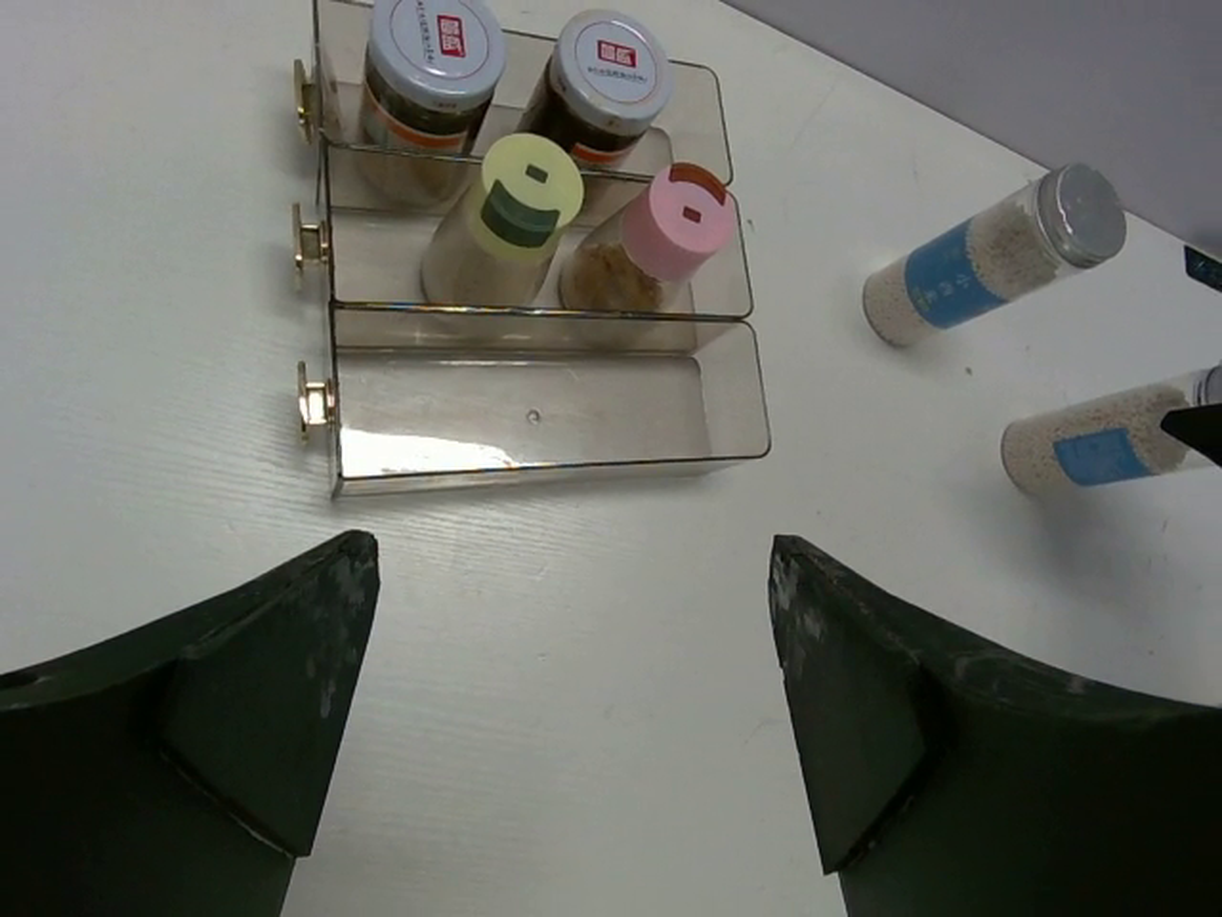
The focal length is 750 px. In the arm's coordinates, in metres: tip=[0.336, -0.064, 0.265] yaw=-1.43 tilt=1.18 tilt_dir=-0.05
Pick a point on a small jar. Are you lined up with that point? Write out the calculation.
Small jar: at (1058, 228)
Going straight down, the gripper lands at: (381, 617)
Gap right in the image: about 0.319 m
Gap up in the image: about 0.206 m
Image right, in the arm's axes = (cos(yaw), sin(yaw)) = (cos(-1.43), sin(-1.43)) = (0.140, -0.990)
Image up, in the arm's axes = (-sin(yaw), cos(yaw)) = (0.990, 0.140)
Move = gap right * image right + gap up * image up = 0.319 * (0.140, -0.990) + 0.206 * (0.990, 0.140) = (0.249, -0.287) m
Goal = tip + move = (0.336, -0.064) + (0.249, -0.287) = (0.585, -0.351) m
Length of the move = sqrt(0.249^2 + (-0.287)^2) = 0.380 m
Lined up (within 0.02 m)? 0.380 >= 0.02, so no
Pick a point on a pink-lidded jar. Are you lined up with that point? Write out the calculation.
Pink-lidded jar: at (638, 258)
Going straight down, the gripper lands at: (381, 617)
Gap right in the image: about 0.098 m
Gap up in the image: about 0.172 m
Image right, in the arm's axes = (cos(yaw), sin(yaw)) = (cos(-1.43), sin(-1.43)) = (0.140, -0.990)
Image up, in the arm's axes = (-sin(yaw), cos(yaw)) = (0.990, 0.140)
Move = gap right * image right + gap up * image up = 0.098 * (0.140, -0.990) + 0.172 * (0.990, 0.140) = (0.184, -0.073) m
Goal = tip + move = (0.336, -0.064) + (0.184, -0.073) = (0.520, -0.137) m
Length of the move = sqrt(0.184^2 + (-0.073)^2) = 0.198 m
Lined up (within 0.02 m)? 0.198 >= 0.02, so no
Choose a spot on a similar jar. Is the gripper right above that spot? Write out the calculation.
Similar jar: at (604, 86)
Going straight down, the gripper lands at: (381, 617)
Gap right in the image: about 0.071 m
Gap up in the image: about 0.250 m
Image right, in the arm's axes = (cos(yaw), sin(yaw)) = (cos(-1.43), sin(-1.43)) = (0.140, -0.990)
Image up, in the arm's axes = (-sin(yaw), cos(yaw)) = (0.990, 0.140)
Move = gap right * image right + gap up * image up = 0.071 * (0.140, -0.990) + 0.250 * (0.990, 0.140) = (0.257, -0.035) m
Goal = tip + move = (0.336, -0.064) + (0.257, -0.035) = (0.593, -0.099) m
Length of the move = sqrt(0.257^2 + (-0.035)^2) = 0.259 m
Lined up (within 0.02 m)? 0.259 >= 0.02, so no
